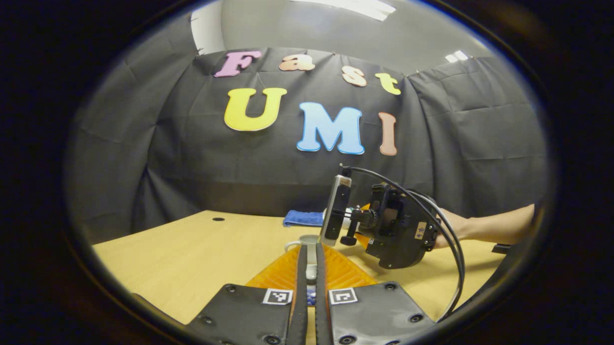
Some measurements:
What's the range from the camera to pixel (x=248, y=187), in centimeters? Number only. 77.5
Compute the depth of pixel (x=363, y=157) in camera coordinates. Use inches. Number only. 33.7
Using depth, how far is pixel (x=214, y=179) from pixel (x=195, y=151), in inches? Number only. 8.9
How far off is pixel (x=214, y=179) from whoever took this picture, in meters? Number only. 0.744
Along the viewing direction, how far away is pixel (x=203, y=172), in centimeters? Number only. 73.3
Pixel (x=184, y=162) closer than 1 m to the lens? yes
